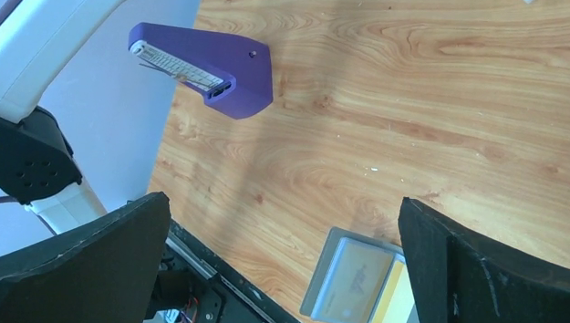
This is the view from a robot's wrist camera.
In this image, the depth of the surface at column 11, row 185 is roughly 15 in.
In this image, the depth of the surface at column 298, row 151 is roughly 21 in.
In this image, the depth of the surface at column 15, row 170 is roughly 15 in.
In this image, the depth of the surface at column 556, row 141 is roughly 13 in.
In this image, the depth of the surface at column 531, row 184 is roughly 13 in.
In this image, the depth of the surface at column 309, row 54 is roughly 22 in.
